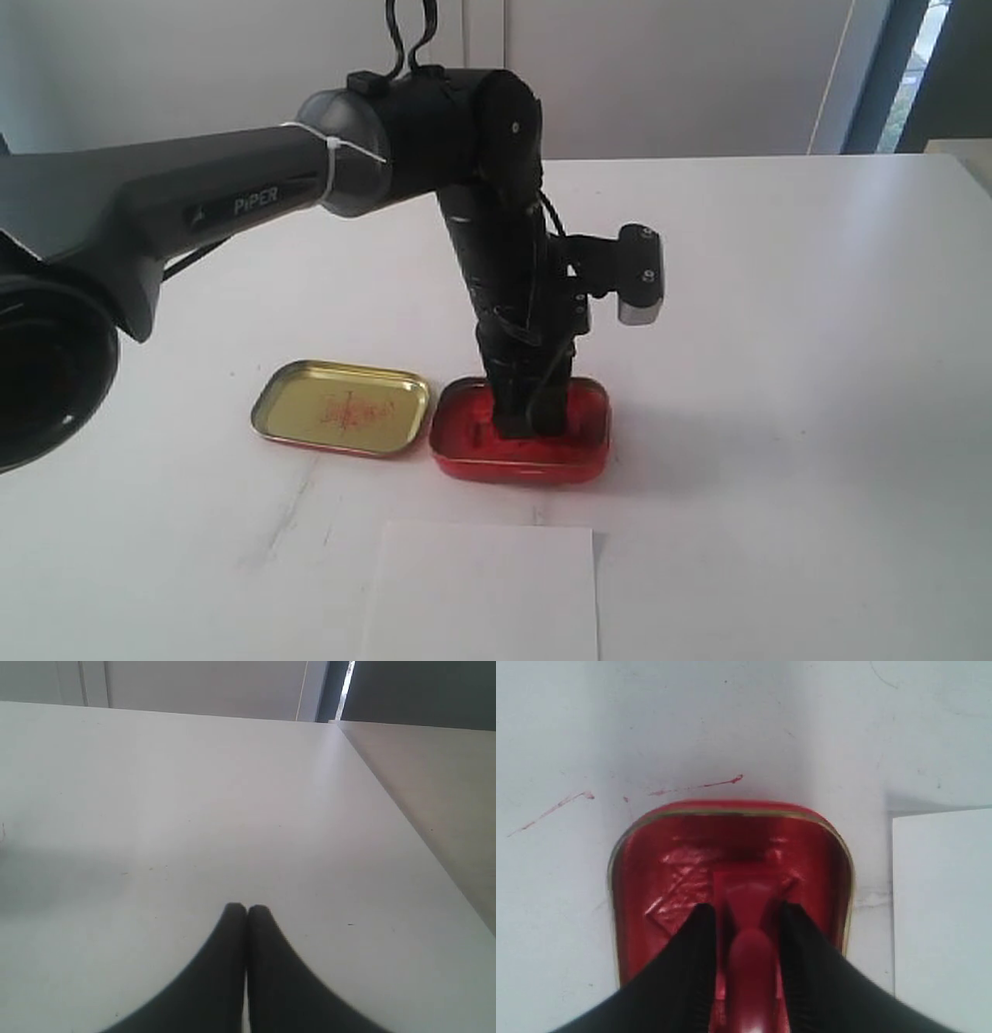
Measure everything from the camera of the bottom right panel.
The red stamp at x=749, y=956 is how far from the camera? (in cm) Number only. 9.8
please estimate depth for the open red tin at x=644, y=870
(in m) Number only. 0.131
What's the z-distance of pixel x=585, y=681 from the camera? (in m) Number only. 0.157
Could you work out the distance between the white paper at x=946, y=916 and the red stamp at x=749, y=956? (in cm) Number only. 11.3
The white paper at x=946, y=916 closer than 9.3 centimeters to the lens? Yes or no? No
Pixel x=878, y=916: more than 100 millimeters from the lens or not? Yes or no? Yes
